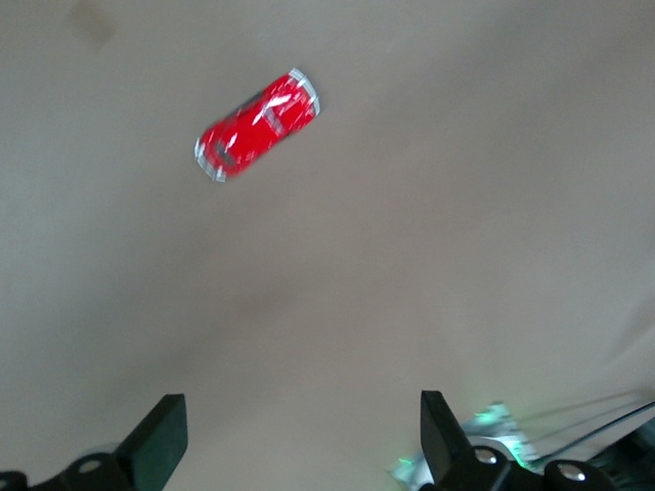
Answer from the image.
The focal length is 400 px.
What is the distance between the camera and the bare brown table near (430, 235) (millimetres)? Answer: 447 millimetres from the camera.
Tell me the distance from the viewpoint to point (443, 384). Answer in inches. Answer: It's 21.5 inches away.
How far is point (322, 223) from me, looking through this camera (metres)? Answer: Roughly 0.415 metres from the viewpoint.
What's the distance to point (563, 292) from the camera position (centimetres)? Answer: 52.1 centimetres.
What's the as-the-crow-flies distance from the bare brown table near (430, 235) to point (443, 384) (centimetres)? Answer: About 22.8 centimetres, straight-line.
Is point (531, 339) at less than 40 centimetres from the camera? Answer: No.
